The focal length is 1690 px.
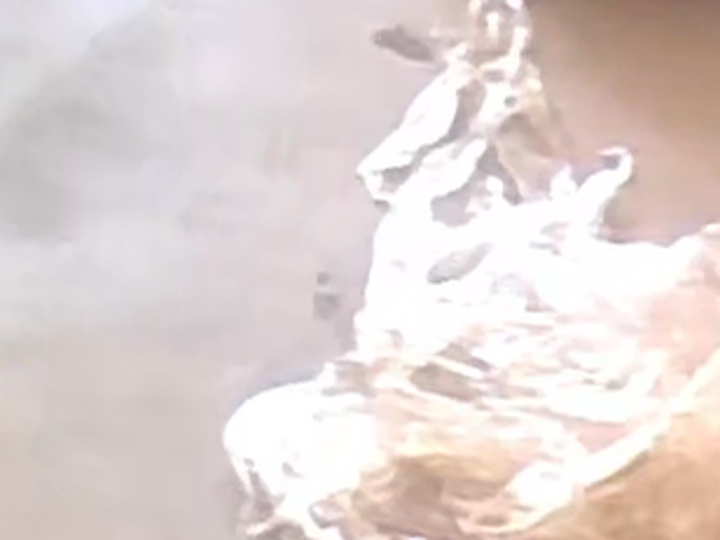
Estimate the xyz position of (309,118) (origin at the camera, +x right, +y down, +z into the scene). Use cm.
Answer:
(-4.2, -12.5, 139.2)

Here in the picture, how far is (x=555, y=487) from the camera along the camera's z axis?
112.4 cm

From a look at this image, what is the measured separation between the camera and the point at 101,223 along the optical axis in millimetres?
1307

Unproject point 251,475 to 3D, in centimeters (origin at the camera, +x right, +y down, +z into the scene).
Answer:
(-7.4, 14.1, 114.8)

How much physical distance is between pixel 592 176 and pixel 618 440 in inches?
11.65

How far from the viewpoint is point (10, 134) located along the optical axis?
4.414ft

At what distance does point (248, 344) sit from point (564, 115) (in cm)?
37.3

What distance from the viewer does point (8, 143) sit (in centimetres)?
133.5

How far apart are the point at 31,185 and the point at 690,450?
540 millimetres

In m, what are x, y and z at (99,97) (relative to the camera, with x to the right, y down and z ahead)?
(-0.212, -0.141, 1.372)

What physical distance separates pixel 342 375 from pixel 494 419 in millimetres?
113

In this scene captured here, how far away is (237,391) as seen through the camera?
48.96 inches

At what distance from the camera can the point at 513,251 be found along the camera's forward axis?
126.8 cm

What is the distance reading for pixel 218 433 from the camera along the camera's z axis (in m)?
1.217

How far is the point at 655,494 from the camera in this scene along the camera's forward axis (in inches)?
45.80

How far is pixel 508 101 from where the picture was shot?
4.693 ft

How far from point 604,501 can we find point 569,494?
31 mm

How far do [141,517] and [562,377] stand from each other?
0.312 meters
